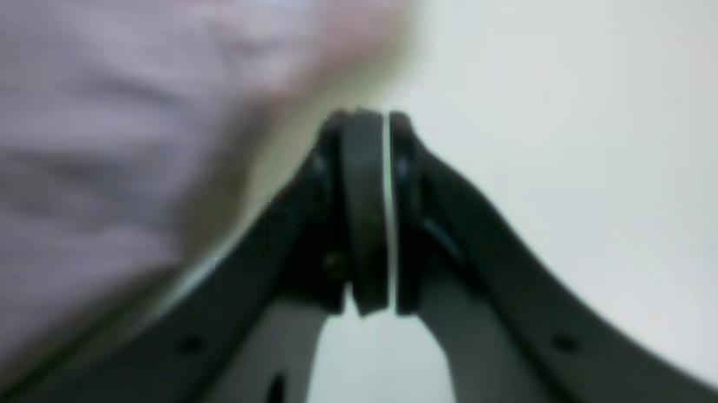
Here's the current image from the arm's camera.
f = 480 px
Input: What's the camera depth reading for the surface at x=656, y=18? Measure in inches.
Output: 7.7 inches
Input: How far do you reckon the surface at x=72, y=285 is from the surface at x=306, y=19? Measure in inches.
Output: 5.2 inches
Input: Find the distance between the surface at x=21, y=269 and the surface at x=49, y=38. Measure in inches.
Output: 3.5 inches
